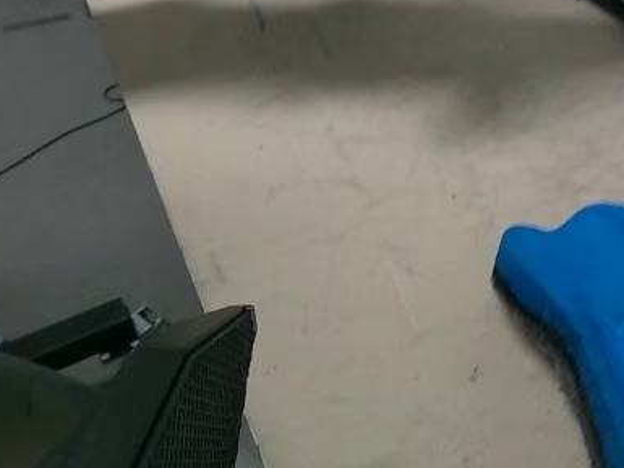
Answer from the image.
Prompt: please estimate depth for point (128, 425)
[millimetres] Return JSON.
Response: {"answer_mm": 67}

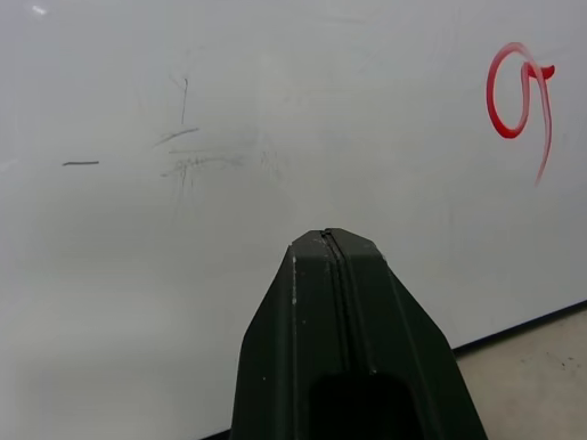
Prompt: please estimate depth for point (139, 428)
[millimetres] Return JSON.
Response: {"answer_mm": 132}

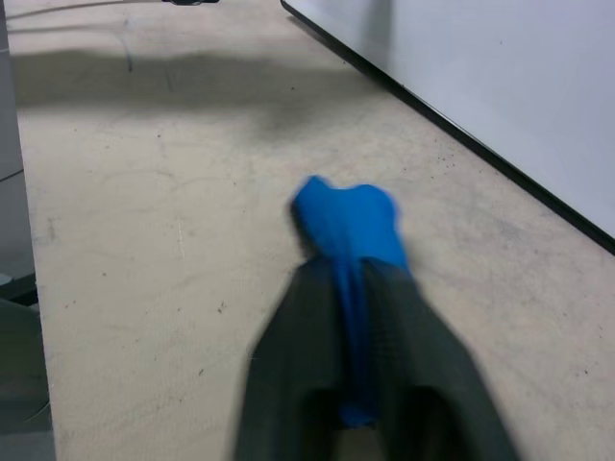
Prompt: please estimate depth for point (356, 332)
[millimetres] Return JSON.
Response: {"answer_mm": 77}

